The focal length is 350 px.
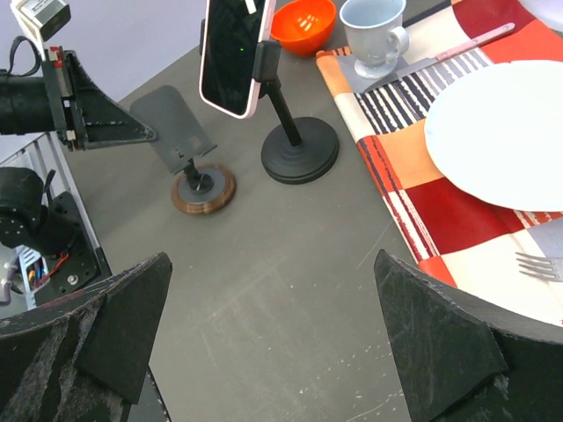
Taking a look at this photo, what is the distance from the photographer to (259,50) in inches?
11.97

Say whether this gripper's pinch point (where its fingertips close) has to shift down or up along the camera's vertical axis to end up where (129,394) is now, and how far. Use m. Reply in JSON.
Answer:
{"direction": "down", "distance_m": 0.038}

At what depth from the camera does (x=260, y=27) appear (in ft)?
0.98

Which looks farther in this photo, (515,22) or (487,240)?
(515,22)

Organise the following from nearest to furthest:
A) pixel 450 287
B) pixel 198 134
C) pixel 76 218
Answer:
pixel 450 287 < pixel 198 134 < pixel 76 218

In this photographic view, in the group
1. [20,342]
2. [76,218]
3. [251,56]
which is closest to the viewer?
[20,342]

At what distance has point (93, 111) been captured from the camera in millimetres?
375

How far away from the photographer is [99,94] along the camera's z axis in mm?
377

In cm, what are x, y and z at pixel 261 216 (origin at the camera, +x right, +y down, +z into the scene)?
(-2.6, 0.4, 46.4)

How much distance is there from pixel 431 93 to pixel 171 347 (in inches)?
18.80

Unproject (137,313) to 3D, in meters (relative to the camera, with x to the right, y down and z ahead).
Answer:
(-0.048, 0.033, 0.114)

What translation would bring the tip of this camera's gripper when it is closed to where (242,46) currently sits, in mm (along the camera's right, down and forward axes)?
(-32, -175, 167)

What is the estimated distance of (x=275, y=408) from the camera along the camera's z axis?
1.139 ft

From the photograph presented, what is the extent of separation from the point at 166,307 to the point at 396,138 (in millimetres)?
371

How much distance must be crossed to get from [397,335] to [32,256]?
24.00 inches

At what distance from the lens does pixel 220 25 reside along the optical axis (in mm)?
324

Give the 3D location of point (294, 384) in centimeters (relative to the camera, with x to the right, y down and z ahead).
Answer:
(1.3, 17.6, 35.3)

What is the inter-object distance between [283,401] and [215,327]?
114 mm

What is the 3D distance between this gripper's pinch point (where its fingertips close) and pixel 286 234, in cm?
29.2

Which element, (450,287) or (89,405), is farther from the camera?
(450,287)

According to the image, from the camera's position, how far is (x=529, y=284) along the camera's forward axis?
0.34 m

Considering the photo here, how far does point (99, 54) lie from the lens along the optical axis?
2.187 ft

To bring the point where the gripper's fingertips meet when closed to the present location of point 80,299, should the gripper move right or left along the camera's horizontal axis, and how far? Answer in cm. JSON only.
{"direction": "left", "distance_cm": 5.1}

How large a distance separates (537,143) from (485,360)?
1.365 ft

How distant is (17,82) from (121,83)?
0.42 meters

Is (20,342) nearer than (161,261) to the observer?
Yes

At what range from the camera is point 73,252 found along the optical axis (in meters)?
0.51
